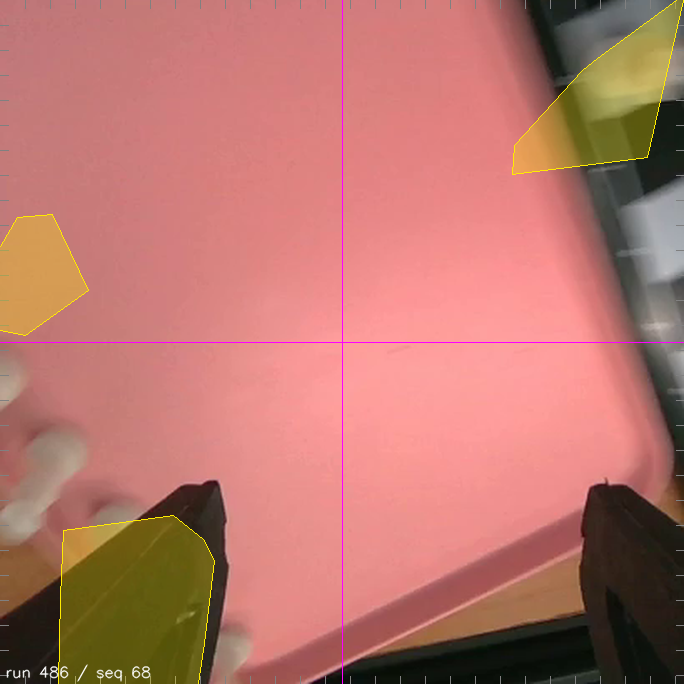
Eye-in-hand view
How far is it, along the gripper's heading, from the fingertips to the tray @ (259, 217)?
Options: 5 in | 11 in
5 in
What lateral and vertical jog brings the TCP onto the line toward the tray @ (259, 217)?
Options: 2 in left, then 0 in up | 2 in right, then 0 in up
2 in left, then 0 in up
